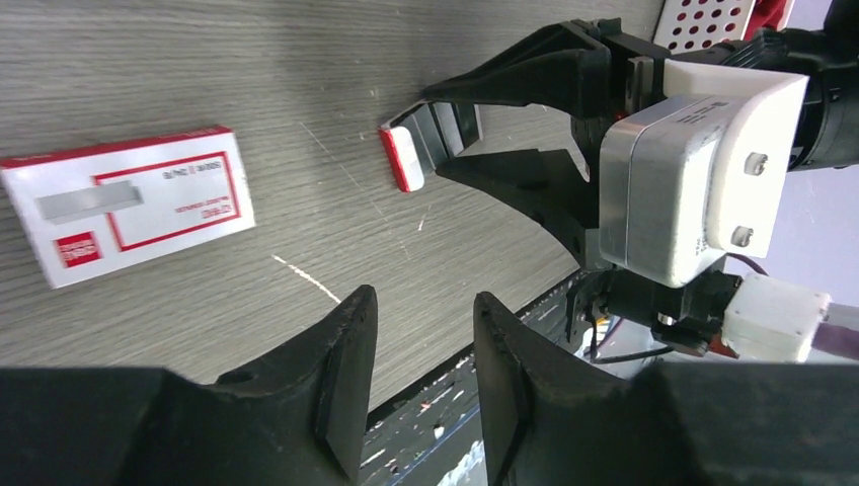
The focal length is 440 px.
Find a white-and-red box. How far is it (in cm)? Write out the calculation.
Pixel: (124, 201)
Opposite edges: (114, 142), (146, 260)
Apparent size = sqrt((146 - 114)^2 + (260 - 142)^2) = 122 px
Actual size ≈ 4.0 cm
Depth = focal length * actual size / apparent size = 440 * 4.0 / 122 = 14.4 cm
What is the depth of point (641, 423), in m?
0.04
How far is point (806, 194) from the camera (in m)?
0.62
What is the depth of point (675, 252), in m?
0.11
